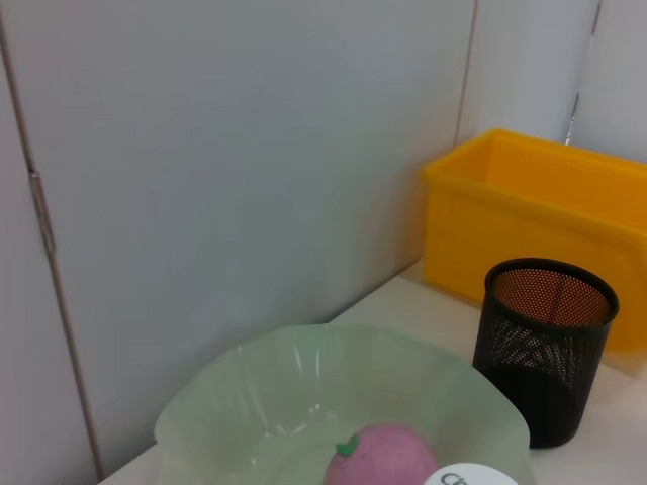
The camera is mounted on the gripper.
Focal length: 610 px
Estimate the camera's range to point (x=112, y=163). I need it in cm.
32.9cm, roughly.
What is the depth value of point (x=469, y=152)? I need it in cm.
Roughly 58.5cm.
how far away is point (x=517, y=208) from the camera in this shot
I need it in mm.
I'd say 492mm.
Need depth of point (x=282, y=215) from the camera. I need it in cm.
Close to 44.7cm.
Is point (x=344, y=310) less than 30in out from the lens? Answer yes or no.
Yes.
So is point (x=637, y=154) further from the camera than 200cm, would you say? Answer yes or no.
No.
